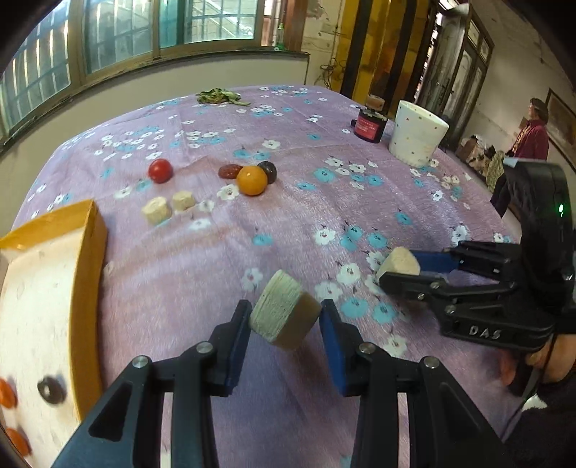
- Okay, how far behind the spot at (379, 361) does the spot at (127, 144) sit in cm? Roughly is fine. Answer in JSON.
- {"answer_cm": 24}
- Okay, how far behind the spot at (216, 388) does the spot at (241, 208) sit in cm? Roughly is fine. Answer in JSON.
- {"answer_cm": 16}
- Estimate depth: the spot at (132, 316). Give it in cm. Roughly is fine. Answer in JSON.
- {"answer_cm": 14}
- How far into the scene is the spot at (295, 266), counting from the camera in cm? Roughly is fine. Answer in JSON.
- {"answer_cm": 19}
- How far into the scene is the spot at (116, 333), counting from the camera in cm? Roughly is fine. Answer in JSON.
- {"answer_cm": 13}
